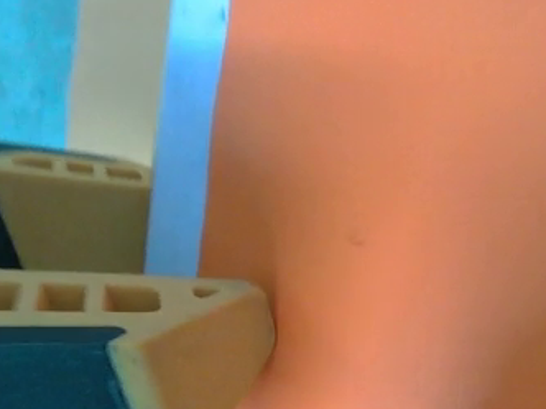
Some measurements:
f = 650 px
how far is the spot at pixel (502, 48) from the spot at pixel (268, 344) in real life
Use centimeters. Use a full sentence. Going straight from the spot at pixel (268, 344) to the spot at pixel (502, 48) covers 7.5 cm.
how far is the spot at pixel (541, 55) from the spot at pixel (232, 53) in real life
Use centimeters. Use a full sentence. Going straight from the spot at pixel (232, 53) to the spot at pixel (541, 55) covers 7.1 cm.
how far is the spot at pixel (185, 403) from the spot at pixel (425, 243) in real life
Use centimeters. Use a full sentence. Going straight from the spot at pixel (425, 243) to the spot at pixel (185, 403) covers 5.1 cm.
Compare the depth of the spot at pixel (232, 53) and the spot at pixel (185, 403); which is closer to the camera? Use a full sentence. Between the spot at pixel (232, 53) and the spot at pixel (185, 403), the one that comes first in depth is the spot at pixel (185, 403).
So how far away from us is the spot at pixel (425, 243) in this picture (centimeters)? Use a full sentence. The depth of the spot at pixel (425, 243) is 11.0 cm.
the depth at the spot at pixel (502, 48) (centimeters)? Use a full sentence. The distance between the camera and the spot at pixel (502, 48) comes out to 10.2 cm.
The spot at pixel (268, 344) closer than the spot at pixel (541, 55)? no
